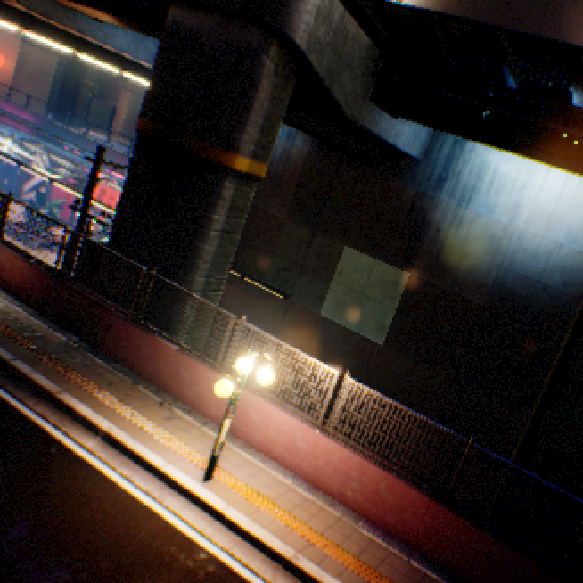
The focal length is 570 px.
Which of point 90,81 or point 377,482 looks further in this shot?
point 90,81

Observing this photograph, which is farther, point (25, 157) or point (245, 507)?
point (25, 157)

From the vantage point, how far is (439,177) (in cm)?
2052

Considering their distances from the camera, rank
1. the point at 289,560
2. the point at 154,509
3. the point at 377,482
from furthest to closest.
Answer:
the point at 377,482 → the point at 154,509 → the point at 289,560

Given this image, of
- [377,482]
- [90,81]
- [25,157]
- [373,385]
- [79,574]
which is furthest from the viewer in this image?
[90,81]

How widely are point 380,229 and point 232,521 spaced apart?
48.3 feet

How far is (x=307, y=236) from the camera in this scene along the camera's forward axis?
77.3 ft

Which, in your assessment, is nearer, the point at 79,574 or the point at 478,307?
the point at 79,574

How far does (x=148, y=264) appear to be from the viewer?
49.3ft

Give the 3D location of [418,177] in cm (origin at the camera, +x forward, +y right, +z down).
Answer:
(2098, 483, -426)

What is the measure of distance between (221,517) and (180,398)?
3.54 metres

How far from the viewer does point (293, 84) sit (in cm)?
1415

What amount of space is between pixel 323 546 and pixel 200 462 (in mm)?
2685

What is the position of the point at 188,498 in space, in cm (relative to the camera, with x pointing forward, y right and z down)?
(962, -161, 339)

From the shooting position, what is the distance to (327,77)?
14.2 metres

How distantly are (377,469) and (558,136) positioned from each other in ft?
30.7

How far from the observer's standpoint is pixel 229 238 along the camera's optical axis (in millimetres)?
14774

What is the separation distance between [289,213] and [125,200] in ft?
31.5

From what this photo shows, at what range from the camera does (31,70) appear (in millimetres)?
59978

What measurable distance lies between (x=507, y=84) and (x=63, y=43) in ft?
63.6

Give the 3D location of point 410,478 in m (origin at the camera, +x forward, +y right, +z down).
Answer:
(9.56, 2.09, 3.23)

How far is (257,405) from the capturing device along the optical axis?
1128cm

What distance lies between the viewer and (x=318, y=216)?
23.3m
